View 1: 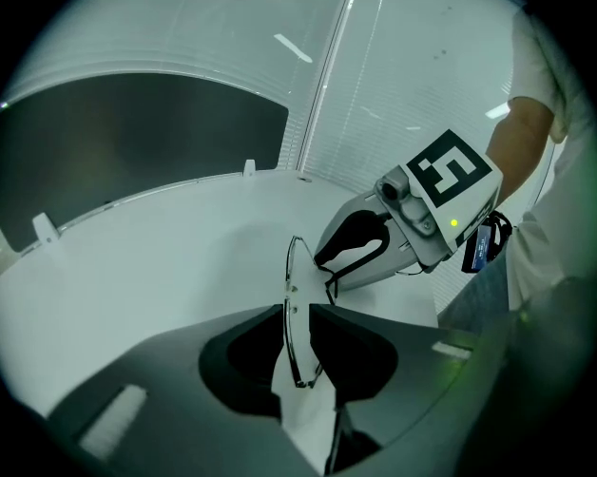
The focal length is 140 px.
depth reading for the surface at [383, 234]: 14 centimetres
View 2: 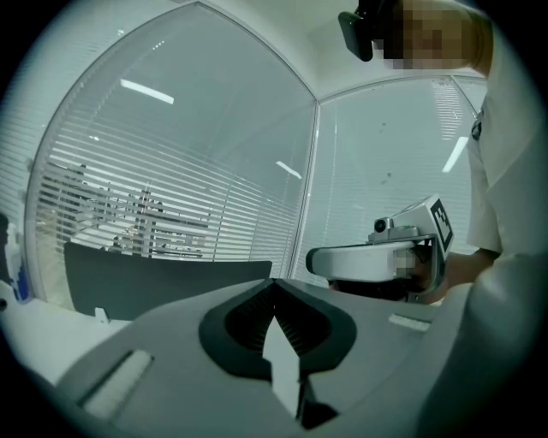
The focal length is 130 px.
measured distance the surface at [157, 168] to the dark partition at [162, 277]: 35 centimetres
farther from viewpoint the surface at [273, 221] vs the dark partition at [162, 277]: the surface at [273, 221]
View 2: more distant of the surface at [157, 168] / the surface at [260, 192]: the surface at [260, 192]
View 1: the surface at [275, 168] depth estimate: 57 centimetres
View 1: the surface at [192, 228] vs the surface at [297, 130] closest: the surface at [192, 228]
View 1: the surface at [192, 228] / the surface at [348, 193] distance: 60 centimetres
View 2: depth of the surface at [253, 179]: 58 centimetres
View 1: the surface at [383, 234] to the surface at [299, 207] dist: 24 centimetres
